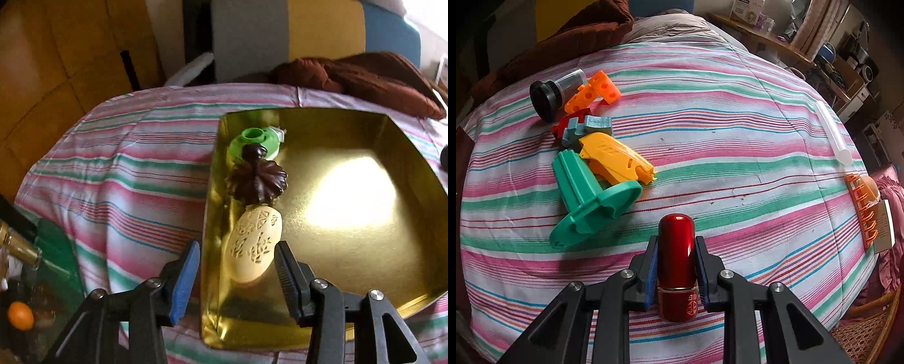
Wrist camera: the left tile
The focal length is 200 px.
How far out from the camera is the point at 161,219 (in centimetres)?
23.3

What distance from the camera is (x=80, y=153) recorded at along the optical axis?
0.393 meters

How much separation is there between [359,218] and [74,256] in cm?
38.1

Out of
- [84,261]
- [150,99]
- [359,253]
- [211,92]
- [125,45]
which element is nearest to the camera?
[359,253]

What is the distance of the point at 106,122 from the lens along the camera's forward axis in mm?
475

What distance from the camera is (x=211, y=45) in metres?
0.886

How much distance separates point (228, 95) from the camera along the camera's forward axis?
42.3 centimetres

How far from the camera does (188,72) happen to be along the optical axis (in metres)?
0.684

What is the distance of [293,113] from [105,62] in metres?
0.996

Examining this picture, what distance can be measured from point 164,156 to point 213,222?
181 mm

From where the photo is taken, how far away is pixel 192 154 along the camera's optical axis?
1.005 feet

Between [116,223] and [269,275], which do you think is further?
[116,223]

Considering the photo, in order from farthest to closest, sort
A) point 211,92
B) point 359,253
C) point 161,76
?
point 161,76 > point 211,92 > point 359,253

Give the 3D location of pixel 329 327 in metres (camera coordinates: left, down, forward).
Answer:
(-0.034, 0.048, 0.045)

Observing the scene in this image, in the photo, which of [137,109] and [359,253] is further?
[137,109]

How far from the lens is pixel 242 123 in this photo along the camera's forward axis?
0.278m

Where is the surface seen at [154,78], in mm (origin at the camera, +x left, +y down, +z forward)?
(479, -702, 1149)

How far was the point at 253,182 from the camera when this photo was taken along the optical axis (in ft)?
0.612

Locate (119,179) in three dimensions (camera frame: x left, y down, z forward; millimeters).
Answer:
(166, -5, 282)

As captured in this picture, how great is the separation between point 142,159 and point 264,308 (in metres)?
0.294

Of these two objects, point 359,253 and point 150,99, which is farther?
point 150,99

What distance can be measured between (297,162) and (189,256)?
0.209 metres

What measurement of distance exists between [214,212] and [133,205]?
14.0 centimetres
